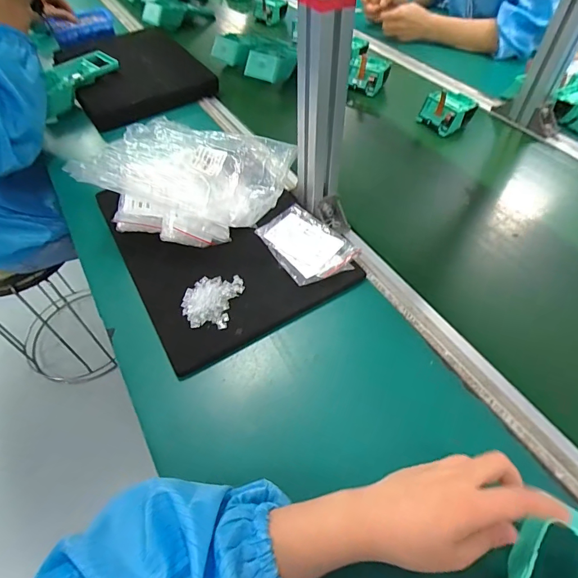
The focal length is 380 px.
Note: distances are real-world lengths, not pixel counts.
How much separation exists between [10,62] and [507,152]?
2.859 ft

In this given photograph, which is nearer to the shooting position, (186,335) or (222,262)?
(186,335)

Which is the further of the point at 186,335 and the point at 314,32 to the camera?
the point at 186,335

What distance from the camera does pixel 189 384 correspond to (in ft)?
1.33

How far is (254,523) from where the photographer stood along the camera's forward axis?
10.93 inches

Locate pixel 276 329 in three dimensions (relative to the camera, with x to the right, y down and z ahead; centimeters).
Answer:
(-1.4, 4.7, 43.8)

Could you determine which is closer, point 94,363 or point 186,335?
point 186,335

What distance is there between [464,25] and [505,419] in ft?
2.83

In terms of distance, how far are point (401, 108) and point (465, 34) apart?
0.28m

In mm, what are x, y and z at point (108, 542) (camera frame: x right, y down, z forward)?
(-124, 175, 264)

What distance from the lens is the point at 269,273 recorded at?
470 millimetres

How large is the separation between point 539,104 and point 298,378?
628mm

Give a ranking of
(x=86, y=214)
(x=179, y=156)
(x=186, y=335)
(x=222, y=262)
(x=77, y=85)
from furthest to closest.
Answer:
(x=77, y=85) → (x=86, y=214) → (x=179, y=156) → (x=222, y=262) → (x=186, y=335)

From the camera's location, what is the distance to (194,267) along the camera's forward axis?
0.48m

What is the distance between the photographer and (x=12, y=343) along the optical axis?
4.376 ft

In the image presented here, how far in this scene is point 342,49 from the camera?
0.38 m

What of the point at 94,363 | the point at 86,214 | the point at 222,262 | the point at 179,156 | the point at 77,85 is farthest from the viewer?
the point at 94,363

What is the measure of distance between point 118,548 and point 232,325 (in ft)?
0.75

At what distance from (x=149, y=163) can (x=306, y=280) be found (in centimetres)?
28.0

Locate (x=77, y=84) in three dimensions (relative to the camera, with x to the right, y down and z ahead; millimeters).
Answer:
(-415, -400, 751)

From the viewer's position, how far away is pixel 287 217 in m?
0.52

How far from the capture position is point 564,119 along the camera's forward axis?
0.67m

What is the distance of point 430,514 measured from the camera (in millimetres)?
261
